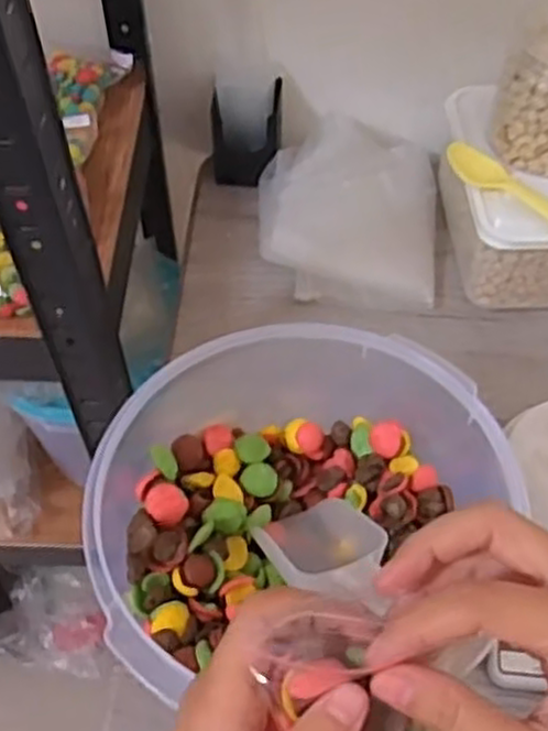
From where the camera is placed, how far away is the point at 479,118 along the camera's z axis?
2.271 feet

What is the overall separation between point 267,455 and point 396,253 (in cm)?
30.9

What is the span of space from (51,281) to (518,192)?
0.36 meters

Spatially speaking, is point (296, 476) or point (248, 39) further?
point (248, 39)

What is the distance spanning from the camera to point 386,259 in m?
0.72

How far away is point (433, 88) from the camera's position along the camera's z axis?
2.489ft

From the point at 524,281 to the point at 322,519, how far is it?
0.31m

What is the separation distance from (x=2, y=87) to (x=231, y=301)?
324 millimetres

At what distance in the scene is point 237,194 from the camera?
2.558ft

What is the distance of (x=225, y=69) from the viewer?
74.4 centimetres

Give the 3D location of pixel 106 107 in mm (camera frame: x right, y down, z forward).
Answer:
(-137, -211, 693)

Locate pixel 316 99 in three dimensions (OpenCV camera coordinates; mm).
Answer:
(40, -245, 773)

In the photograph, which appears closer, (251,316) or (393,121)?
(251,316)

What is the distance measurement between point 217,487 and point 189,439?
0.111ft

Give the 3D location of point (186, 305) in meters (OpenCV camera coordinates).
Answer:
(-0.074, -0.050, 0.705)

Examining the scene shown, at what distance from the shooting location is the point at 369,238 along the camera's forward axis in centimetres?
73.5

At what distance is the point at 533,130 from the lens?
2.088 ft

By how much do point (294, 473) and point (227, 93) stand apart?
16.12 inches

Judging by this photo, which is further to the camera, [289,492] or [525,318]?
[525,318]

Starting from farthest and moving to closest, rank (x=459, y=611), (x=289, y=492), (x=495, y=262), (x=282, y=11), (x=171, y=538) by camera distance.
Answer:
(x=282, y=11) → (x=495, y=262) → (x=289, y=492) → (x=171, y=538) → (x=459, y=611)

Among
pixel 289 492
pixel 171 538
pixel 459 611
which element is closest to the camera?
pixel 459 611

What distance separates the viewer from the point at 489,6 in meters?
0.70

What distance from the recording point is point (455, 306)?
70.6cm
